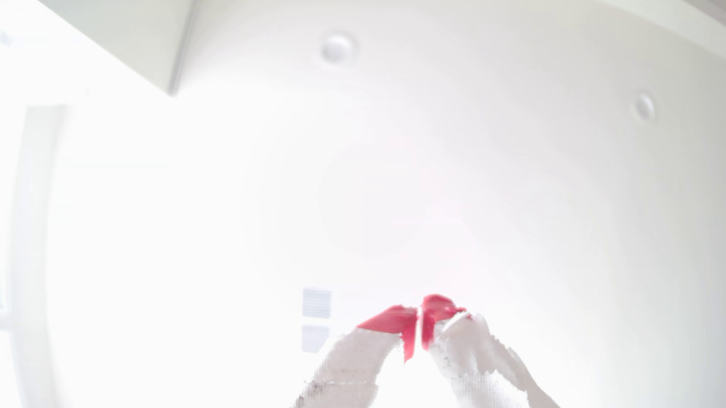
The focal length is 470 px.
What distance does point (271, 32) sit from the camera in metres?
0.806
